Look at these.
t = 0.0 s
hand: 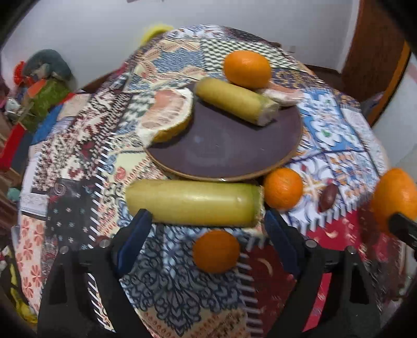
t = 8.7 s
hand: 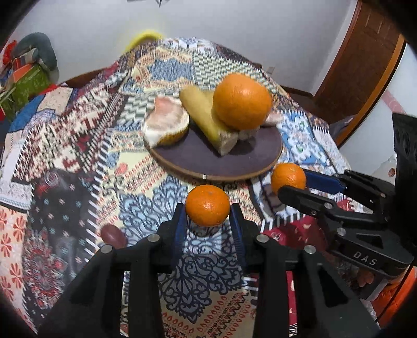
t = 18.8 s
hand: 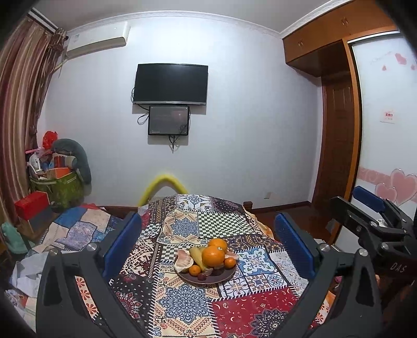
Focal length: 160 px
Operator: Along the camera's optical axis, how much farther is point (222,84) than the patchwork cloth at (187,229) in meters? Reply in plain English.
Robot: Along the optical axis, point (222,84) lies beyond the patchwork cloth at (187,229) by 0.878 meters.
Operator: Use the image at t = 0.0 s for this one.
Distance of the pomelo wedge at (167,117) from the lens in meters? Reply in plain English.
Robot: The pomelo wedge at (167,117) appears at a camera distance of 0.164 meters.
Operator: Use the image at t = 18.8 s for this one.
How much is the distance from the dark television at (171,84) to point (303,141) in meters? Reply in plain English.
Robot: Straight-line distance, the dark television at (171,84) to point (303,141): 1.807 meters.
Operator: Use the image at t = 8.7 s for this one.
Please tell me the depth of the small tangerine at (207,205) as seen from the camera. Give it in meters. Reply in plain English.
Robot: In camera coordinates, the small tangerine at (207,205) has a depth of 0.107 meters.
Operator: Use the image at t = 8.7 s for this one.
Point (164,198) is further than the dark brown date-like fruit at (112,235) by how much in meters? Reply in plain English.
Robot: The distance from the camera to point (164,198) exceeds that to the dark brown date-like fruit at (112,235) by 0.045 meters.
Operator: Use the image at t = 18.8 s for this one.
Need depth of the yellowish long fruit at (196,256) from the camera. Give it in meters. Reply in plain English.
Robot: The camera depth at the yellowish long fruit at (196,256) is 0.441 meters.
